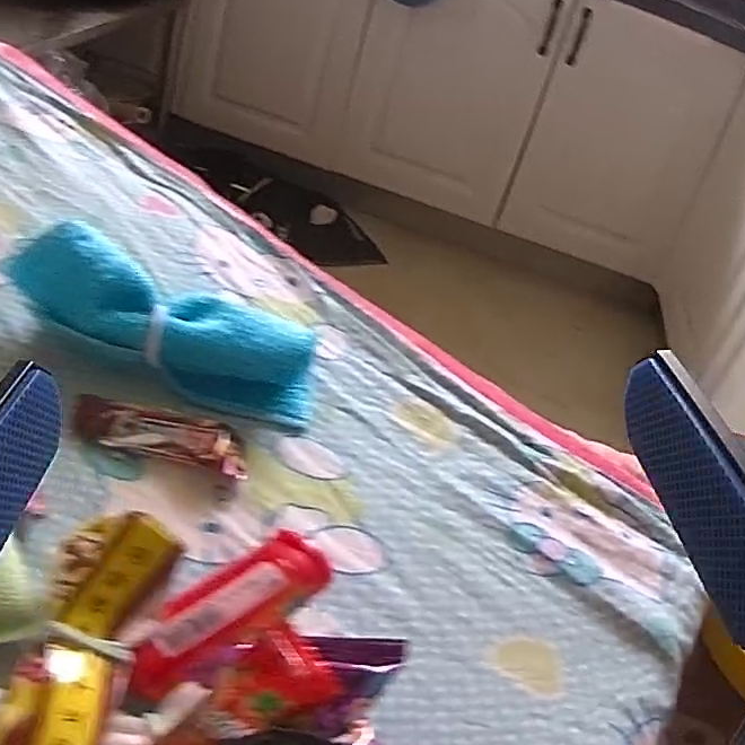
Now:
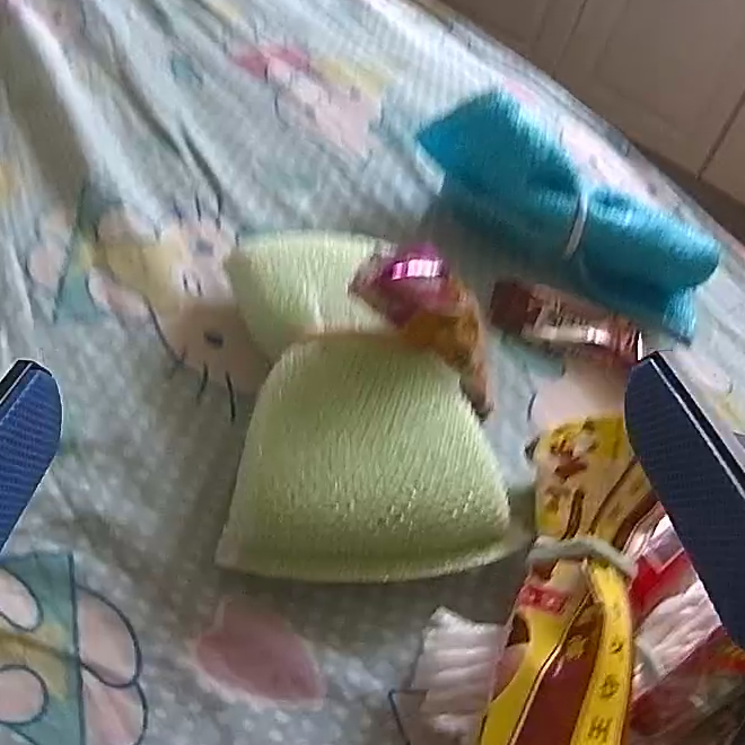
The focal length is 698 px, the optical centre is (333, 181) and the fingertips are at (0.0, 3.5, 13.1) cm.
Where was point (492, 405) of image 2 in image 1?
[56, 507]
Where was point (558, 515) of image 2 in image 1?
[61, 602]
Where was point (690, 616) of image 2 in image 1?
[188, 697]
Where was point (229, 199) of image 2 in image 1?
out of view
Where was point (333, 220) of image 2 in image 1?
out of view
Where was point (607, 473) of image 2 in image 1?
[101, 568]
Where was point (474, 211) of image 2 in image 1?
[64, 334]
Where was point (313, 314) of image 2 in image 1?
out of view
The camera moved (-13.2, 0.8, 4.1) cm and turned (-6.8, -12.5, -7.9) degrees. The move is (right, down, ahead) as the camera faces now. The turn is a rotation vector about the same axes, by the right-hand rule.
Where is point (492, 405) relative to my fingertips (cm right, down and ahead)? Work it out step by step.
Same point in image 1: (56, 507)
Lens distortion: too large to triangulate
Depth ~ 22.7 cm
Right of the camera ~ 5.5 cm
Down from the camera ~ 7.7 cm
Offset = (right, down, depth) - fingertips = (5.5, 7.7, 22.7) - (0.0, 3.5, 13.1) = (5.5, 4.2, 9.6) cm
Would closing now pinch that exact spot? no
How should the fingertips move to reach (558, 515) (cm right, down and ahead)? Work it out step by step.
Same point in image 1: (61, 602)
Lens distortion: too large to triangulate
Depth ~ 18.4 cm
Right of the camera ~ 6.7 cm
Down from the camera ~ 10.0 cm
Offset = (right, down, depth) - fingertips = (6.7, 10.0, 18.4) - (0.0, 3.5, 13.1) = (6.7, 6.5, 5.3) cm
Would closing now pinch that exact spot? no
